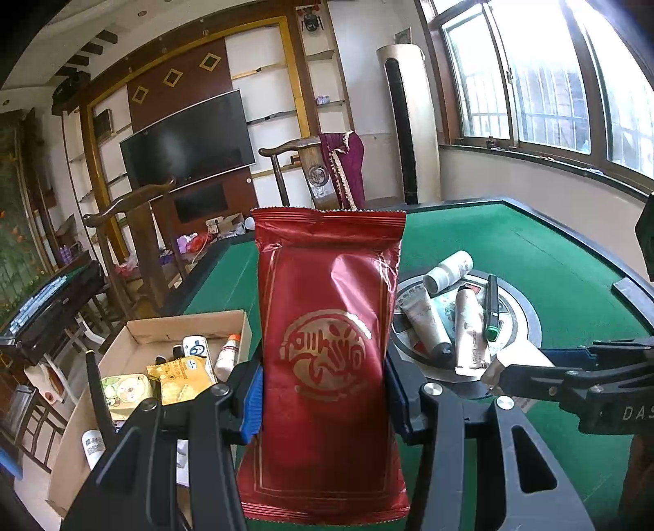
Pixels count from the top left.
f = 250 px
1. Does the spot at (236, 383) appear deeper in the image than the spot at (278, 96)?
no
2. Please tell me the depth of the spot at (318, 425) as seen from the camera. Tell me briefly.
About 3.5 inches.
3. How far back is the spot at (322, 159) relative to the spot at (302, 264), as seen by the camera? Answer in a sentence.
The gap is 38.7 inches.
